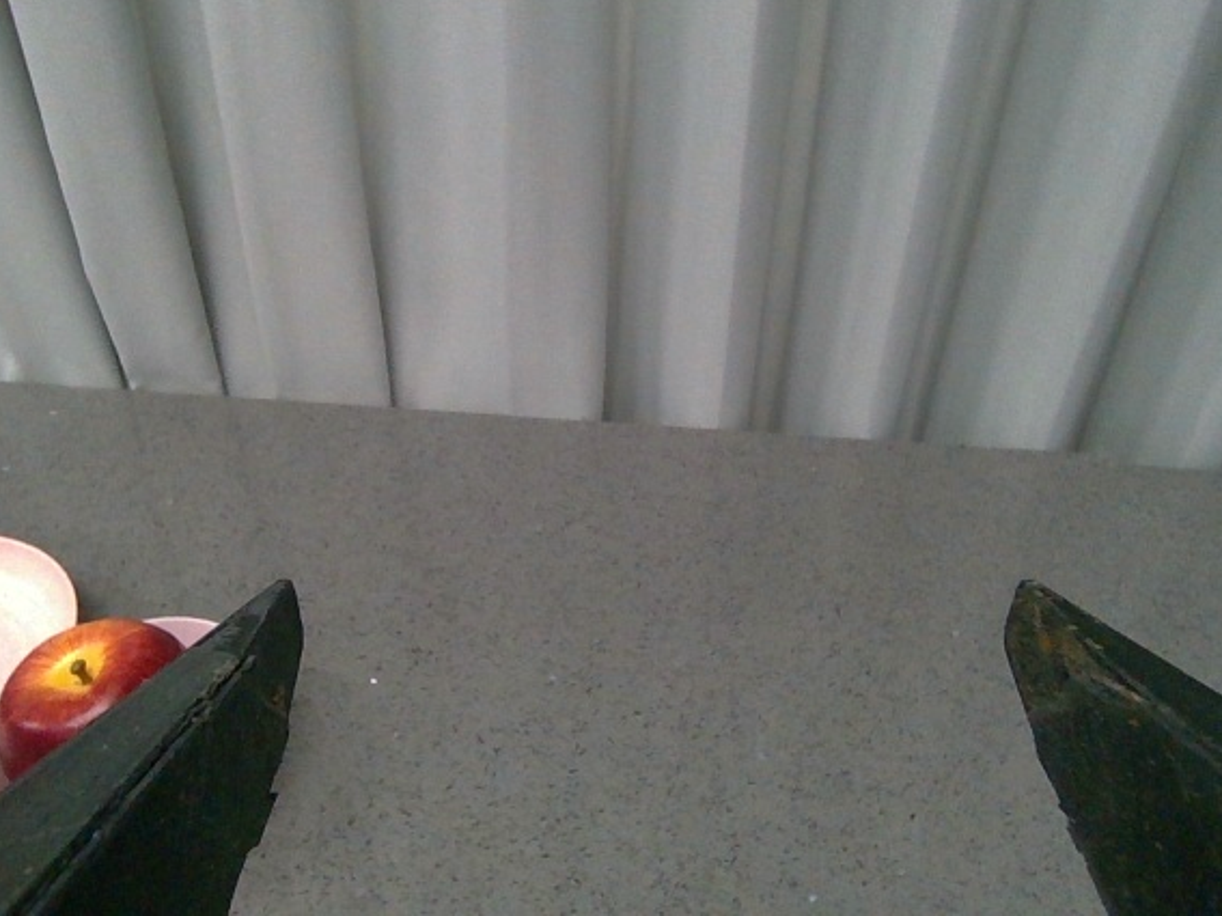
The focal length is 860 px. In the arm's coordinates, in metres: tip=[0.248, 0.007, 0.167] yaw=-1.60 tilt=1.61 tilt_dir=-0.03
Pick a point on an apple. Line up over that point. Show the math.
Apple: at (74, 684)
Going straight down, the gripper lands: below the image
Gap right in the image ≈ -0.214 m
Gap up in the image ≈ 0.176 m
Image right, in the arm's axes = (cos(yaw), sin(yaw)) = (cos(-1.60), sin(-1.60)) = (-0.029, -1.000)
Image up, in the arm's axes = (-sin(yaw), cos(yaw)) = (1.000, -0.029)
Move = gap right × image right + gap up × image up = -0.214 × (-0.029, -1.000) + 0.176 × (1.000, -0.029) = (0.182, 0.209) m
Goal = tip + move = (0.248, 0.007) + (0.182, 0.209) = (0.430, 0.216) m
Length of the move = √(0.182² + 0.209²) = 0.277 m
Lined up before the move (within 0.02 m)? 0.277 ≥ 0.02, so no
